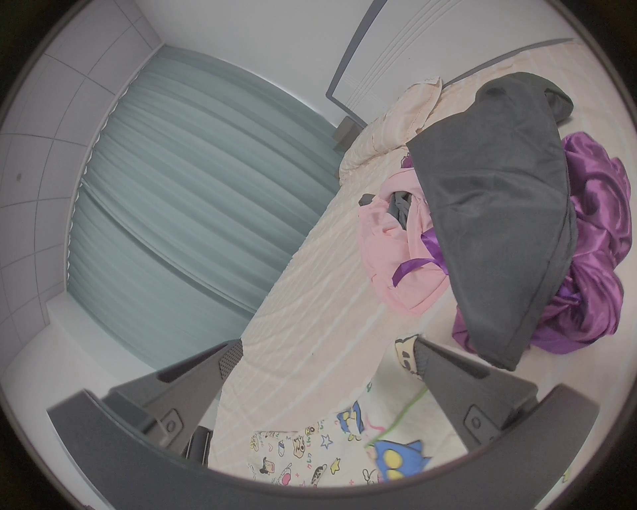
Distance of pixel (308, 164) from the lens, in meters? 1.308 m
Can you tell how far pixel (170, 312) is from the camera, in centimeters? 125.7 cm
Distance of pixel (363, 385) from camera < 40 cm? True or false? true
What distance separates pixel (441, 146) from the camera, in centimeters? 19.6 cm
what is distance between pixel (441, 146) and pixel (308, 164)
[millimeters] 1280 mm
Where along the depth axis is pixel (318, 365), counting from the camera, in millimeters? 306 mm
